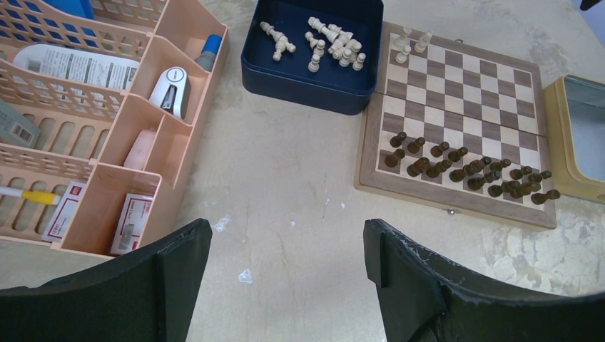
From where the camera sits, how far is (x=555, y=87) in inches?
18.98

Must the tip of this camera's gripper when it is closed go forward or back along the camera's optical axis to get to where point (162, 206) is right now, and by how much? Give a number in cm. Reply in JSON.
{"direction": "forward", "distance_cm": 16.2}

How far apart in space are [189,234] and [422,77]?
44.8 cm

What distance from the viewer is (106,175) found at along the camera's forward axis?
0.993 ft

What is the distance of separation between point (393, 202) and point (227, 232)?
22.4cm

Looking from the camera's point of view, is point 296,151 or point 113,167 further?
point 296,151

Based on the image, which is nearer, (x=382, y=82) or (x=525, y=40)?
(x=382, y=82)

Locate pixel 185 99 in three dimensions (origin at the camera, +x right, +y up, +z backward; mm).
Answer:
(-150, 92, -375)

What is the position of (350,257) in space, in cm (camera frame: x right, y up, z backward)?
(5.5, -10.6, -38.8)

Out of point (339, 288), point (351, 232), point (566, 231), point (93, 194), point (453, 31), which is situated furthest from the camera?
point (453, 31)

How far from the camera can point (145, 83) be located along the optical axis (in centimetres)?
35.0

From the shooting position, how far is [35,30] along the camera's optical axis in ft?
1.23

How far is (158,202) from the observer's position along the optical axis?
11.74 inches

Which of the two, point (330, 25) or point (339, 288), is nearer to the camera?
point (339, 288)

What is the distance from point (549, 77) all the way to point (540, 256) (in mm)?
335

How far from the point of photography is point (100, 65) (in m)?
0.38

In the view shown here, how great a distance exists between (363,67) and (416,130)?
0.13 meters

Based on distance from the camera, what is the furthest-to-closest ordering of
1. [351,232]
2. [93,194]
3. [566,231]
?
1. [566,231]
2. [351,232]
3. [93,194]

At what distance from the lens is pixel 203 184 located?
15.28 inches

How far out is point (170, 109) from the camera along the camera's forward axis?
0.36 m

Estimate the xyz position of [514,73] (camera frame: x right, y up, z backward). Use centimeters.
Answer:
(34.5, 16.8, -50.4)

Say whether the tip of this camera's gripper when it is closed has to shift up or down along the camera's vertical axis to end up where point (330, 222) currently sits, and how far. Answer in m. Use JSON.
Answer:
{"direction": "down", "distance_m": 0.038}

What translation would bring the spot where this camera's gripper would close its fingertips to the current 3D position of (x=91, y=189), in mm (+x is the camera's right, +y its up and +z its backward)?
(-195, 10, -137)

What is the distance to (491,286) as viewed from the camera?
7.1 centimetres

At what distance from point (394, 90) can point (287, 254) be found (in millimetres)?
280

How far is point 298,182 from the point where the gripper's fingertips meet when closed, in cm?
26.1

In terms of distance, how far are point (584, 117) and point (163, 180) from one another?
67.8cm
